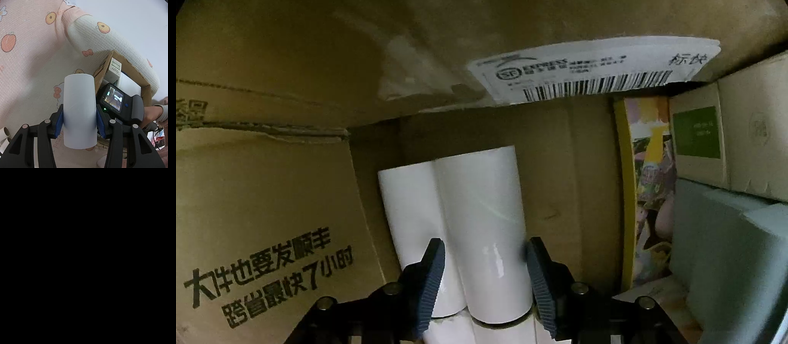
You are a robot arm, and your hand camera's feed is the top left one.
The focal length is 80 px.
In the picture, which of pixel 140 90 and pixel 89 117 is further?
pixel 140 90

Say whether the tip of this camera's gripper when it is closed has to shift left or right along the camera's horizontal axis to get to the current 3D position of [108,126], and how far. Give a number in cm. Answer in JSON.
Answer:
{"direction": "right", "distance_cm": 3.0}

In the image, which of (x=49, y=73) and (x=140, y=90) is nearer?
(x=140, y=90)

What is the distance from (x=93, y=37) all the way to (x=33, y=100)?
1.128ft

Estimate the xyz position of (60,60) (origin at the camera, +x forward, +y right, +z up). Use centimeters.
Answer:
(36.2, -11.3, 11.2)

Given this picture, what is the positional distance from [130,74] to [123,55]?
8.2cm

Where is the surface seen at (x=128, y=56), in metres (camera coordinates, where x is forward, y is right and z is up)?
(0.263, 0.175, 0.110)

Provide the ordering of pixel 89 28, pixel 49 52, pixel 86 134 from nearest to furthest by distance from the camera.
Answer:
pixel 86 134 < pixel 89 28 < pixel 49 52

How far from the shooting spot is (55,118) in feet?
0.261

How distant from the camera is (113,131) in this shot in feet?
0.207

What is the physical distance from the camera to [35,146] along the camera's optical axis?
19.0cm

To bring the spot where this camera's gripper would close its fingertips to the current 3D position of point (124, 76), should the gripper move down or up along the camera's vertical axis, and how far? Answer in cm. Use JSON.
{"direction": "up", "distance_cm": 6.6}

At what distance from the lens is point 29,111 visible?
24.4cm

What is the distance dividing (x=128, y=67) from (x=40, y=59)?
1.200 ft

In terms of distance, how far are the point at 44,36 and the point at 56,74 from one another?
18.3cm

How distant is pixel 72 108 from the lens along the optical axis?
92mm

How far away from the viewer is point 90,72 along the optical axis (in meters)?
0.408

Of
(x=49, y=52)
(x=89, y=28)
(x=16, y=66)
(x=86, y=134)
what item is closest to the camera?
(x=86, y=134)

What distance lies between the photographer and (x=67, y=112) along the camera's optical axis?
0.306 feet

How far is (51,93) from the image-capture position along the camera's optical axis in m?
0.307

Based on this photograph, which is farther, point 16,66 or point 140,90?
point 140,90

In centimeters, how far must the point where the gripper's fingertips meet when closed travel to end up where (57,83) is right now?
23.5

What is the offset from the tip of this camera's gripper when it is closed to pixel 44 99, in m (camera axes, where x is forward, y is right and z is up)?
(0.157, -0.156, -0.023)

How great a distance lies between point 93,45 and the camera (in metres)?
0.306

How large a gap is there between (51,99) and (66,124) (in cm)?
23.5

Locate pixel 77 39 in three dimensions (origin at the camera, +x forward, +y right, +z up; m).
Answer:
(0.306, -0.026, 0.196)

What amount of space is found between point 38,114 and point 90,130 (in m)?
0.258
